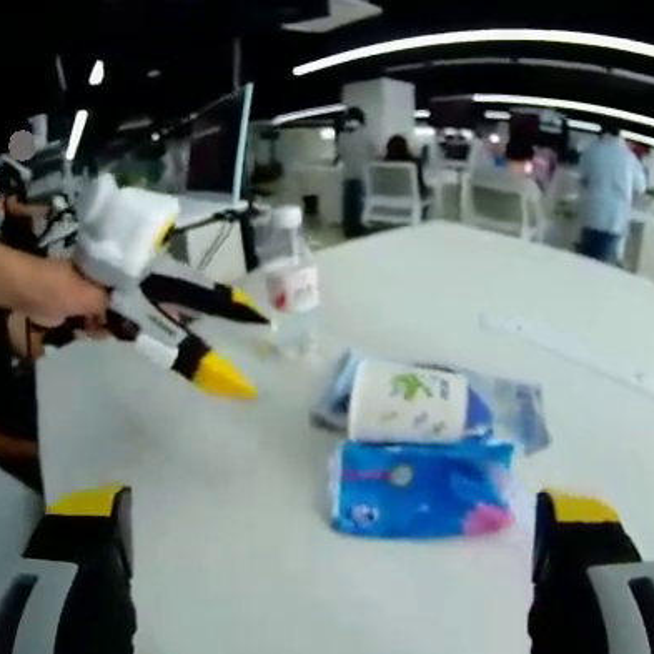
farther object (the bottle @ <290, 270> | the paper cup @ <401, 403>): The bottle
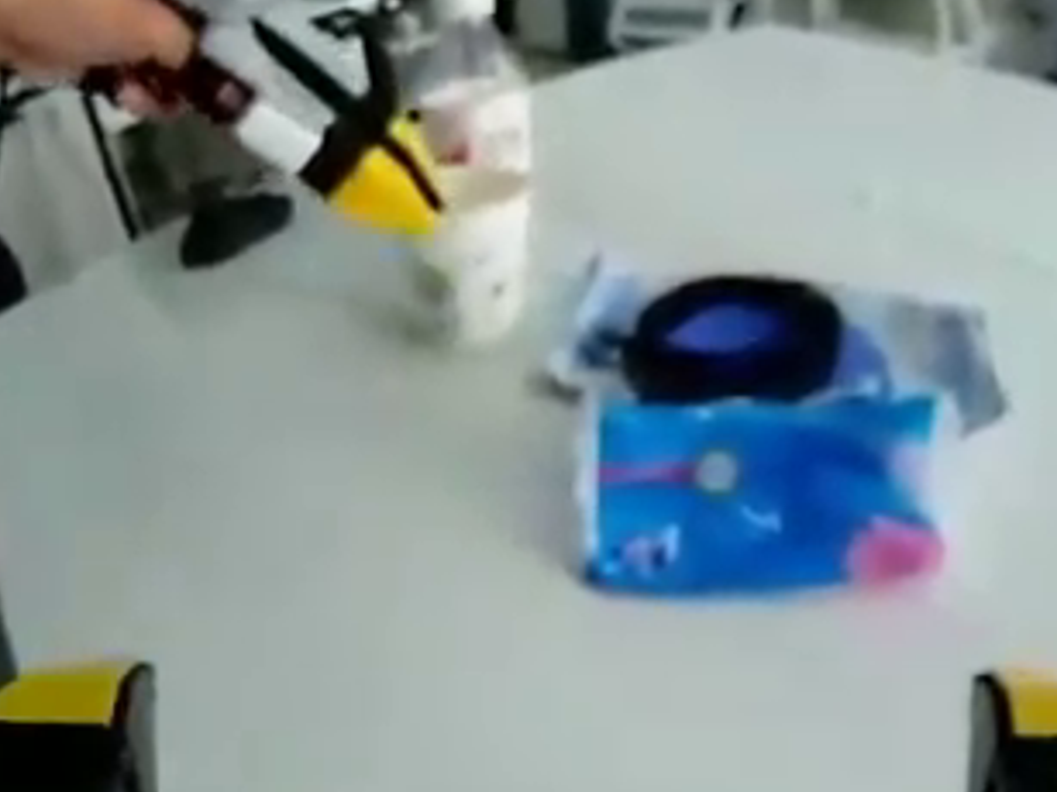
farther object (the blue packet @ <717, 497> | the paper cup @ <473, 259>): The paper cup
